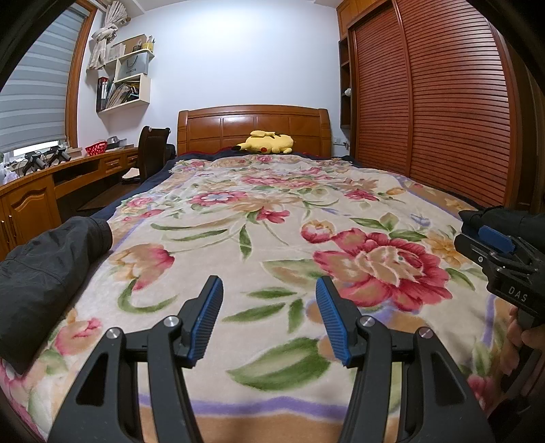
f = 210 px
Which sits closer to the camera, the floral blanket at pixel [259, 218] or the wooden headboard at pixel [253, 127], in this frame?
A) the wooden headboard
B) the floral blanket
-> B
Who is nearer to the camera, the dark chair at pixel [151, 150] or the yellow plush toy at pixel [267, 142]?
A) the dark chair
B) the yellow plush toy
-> A
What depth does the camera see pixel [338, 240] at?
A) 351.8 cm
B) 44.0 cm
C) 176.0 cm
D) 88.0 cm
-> B
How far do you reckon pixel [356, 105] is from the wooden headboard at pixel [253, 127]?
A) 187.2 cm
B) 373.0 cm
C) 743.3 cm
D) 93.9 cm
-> D
